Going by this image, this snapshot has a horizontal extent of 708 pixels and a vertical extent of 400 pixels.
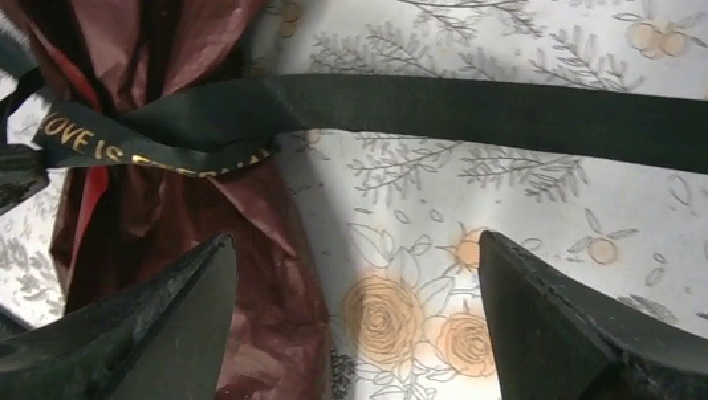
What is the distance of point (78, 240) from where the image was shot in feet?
0.791

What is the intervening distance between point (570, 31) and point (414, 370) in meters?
0.151

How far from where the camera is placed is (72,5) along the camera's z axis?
218 mm

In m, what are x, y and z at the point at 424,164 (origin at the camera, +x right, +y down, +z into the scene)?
(0.030, -0.015, 0.238)

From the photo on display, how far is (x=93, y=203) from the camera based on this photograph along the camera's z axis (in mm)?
239

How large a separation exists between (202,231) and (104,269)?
0.063 m

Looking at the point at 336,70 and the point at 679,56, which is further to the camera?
the point at 336,70

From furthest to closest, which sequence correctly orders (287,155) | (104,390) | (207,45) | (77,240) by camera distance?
(287,155) > (77,240) > (207,45) > (104,390)

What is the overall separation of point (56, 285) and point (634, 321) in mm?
368

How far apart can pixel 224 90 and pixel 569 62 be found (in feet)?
0.432

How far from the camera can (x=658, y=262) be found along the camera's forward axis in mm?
199

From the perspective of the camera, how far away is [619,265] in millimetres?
205

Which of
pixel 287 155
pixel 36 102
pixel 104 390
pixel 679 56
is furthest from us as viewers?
pixel 36 102

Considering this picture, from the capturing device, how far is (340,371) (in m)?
0.268

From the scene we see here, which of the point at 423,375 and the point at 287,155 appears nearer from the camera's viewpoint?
the point at 423,375

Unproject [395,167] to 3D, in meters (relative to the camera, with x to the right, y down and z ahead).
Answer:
(0.018, -0.014, 0.245)

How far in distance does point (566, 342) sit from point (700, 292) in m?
0.137

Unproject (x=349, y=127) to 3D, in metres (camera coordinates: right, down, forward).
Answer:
(-0.002, -0.032, 0.251)

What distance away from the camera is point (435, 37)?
0.231 metres

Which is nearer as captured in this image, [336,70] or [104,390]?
[104,390]

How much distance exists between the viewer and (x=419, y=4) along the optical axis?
23.3 centimetres

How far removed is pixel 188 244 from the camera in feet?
0.806

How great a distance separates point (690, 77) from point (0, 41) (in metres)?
0.405
